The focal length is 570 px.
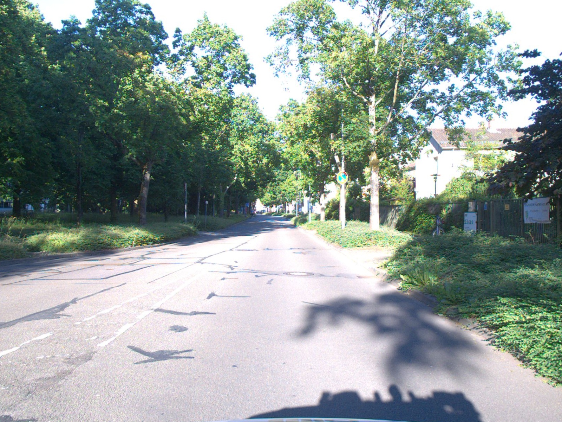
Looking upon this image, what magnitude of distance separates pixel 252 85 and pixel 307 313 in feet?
88.3

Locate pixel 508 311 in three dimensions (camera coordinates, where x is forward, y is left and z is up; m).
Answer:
(6.70, -2.69, -1.13)

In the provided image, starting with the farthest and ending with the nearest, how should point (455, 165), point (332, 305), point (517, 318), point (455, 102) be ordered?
point (455, 165), point (455, 102), point (332, 305), point (517, 318)

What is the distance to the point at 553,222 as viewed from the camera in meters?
16.9

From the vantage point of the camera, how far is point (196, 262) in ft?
53.5

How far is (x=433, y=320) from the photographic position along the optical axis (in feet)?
27.1

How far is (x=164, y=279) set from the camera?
12.3m

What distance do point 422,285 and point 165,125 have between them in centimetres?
2275

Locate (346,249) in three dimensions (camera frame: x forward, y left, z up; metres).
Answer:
(21.97, -2.55, -1.42)

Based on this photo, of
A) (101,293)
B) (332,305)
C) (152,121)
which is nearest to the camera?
(332,305)

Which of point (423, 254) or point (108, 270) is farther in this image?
point (108, 270)

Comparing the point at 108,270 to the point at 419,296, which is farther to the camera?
the point at 108,270

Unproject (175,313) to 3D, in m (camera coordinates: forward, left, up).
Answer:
(8.45, 1.57, -1.45)

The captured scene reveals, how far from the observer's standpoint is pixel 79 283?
39.2 ft

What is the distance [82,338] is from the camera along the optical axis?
21.5 ft

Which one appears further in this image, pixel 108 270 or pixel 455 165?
pixel 455 165

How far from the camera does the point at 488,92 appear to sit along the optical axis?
22.4 m

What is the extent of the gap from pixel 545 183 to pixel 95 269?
12.1 m

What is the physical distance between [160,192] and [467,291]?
41.0 m

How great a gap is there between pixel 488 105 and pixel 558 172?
9332mm

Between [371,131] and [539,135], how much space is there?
31.4ft

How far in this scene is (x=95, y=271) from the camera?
1448 centimetres

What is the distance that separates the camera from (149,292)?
10.4 meters
